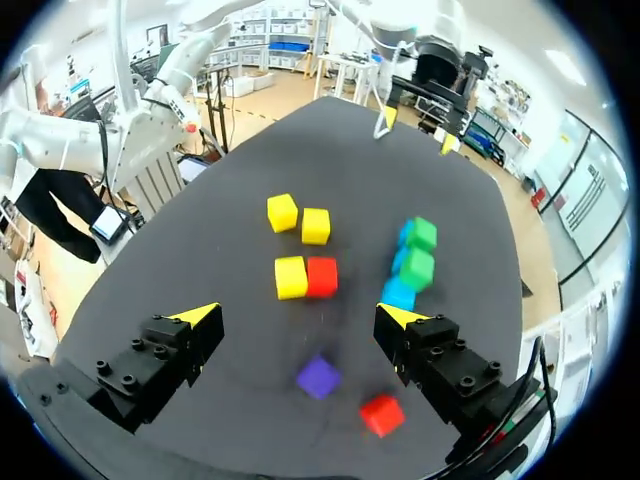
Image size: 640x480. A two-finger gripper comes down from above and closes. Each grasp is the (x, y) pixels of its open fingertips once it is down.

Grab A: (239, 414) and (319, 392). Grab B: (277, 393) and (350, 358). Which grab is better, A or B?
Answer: B

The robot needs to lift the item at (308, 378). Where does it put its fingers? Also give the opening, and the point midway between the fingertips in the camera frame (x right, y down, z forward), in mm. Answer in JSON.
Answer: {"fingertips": [[295, 359], [335, 393]], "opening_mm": 53, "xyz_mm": [8, 137, 166]}

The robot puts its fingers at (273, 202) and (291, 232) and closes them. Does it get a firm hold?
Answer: Yes

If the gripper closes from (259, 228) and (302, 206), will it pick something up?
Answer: Yes

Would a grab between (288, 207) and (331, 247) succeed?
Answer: No

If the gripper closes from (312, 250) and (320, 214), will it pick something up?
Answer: Yes

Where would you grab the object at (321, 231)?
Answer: [[285, 245], [336, 216]]

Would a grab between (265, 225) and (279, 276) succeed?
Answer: No

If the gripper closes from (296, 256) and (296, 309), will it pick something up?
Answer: Yes

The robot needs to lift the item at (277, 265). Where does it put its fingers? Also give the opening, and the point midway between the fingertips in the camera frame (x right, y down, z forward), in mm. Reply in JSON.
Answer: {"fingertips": [[299, 252], [313, 312]], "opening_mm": 72, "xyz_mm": [-1, 52, 227]}

